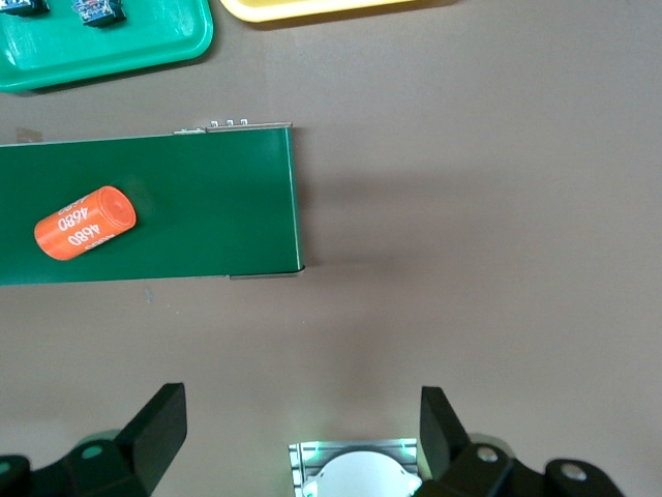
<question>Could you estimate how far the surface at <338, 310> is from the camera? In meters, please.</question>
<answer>Roughly 0.529 m from the viewpoint.</answer>
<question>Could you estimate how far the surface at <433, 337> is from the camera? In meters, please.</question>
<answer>Roughly 0.543 m from the viewpoint.</answer>
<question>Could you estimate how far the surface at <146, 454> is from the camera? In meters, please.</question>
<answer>Roughly 0.118 m from the viewpoint.</answer>
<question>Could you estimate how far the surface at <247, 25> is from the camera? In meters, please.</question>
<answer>Roughly 0.412 m from the viewpoint.</answer>
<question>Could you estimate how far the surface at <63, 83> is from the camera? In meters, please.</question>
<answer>Roughly 0.434 m from the viewpoint.</answer>
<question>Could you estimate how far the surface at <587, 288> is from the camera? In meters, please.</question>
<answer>Roughly 0.514 m from the viewpoint.</answer>
